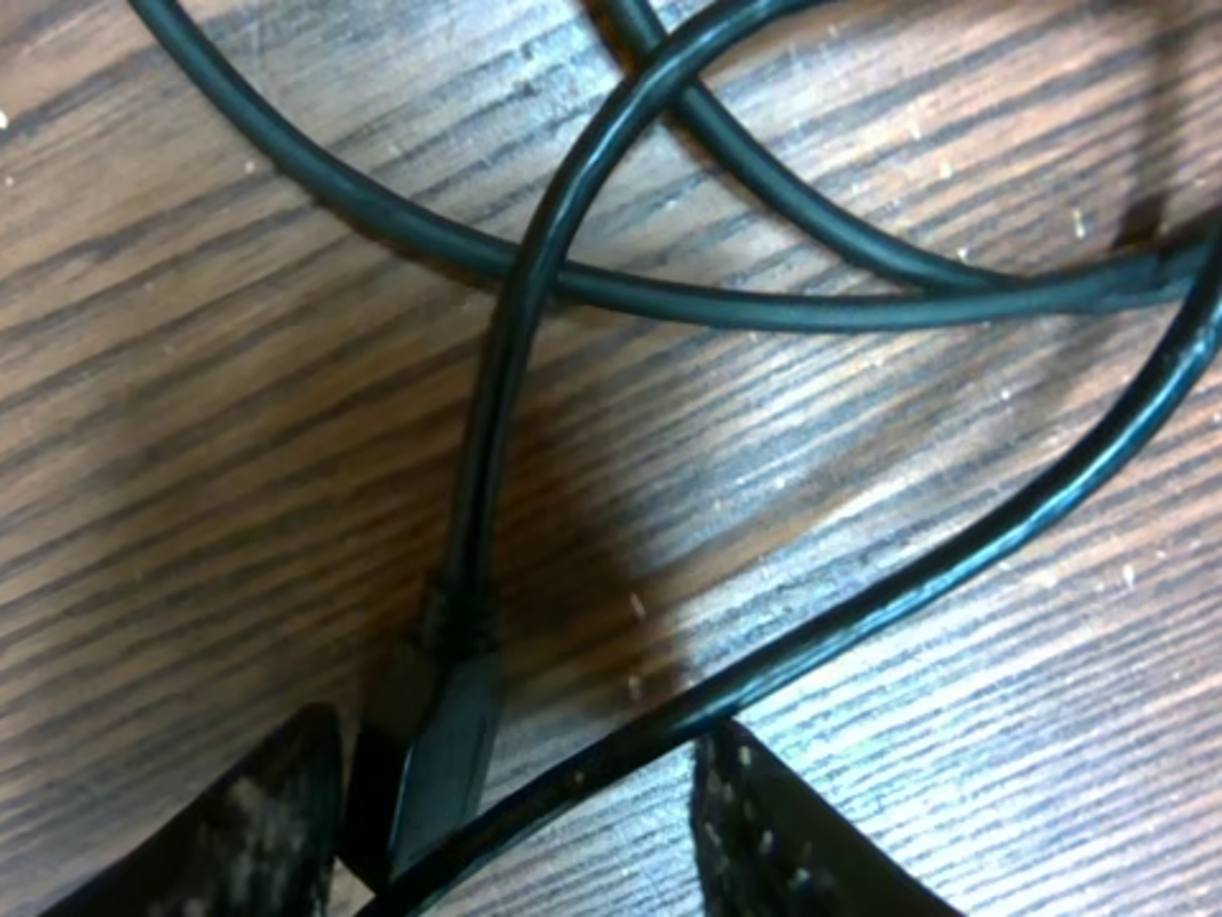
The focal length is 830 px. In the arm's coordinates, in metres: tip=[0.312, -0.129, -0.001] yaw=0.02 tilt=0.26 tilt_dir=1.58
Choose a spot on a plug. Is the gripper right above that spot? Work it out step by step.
Plug: at (439, 739)
Going straight down, the gripper lands at: (522, 744)
Error right in the image ≈ -0.009 m
Error up in the image ≈ 0.004 m
Image right, in the arm's axes = (cos(yaw), sin(yaw)) = (cos(0.02), sin(0.02)) = (1.000, 0.020)
Image up, in the arm's axes = (-sin(yaw), cos(yaw)) = (-0.020, 1.000)
Move = error right · image right + error up · image up = -0.009 · (1.000, 0.020) + 0.004 · (-0.020, 1.000) = (-0.009, 0.004) m
Target = tip + move = (0.312, -0.129) + (-0.009, 0.004) = (0.303, -0.125) m
Distance to move = √((-0.009)² + 0.004²) = 0.010 m
Lined up (within 0.02 m)? 0.010 < 0.02, so yes
